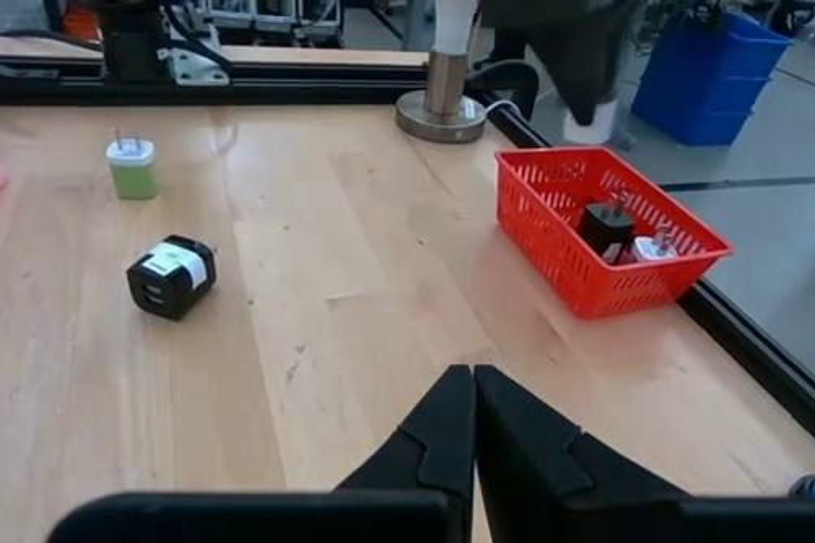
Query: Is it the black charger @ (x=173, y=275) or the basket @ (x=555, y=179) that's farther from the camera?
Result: It's the basket.
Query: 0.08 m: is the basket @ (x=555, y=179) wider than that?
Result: Yep.
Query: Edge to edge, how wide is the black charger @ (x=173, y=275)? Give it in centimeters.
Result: 5.1 cm wide.
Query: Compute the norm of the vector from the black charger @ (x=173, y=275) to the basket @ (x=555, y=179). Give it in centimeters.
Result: Just about 30.7 cm.
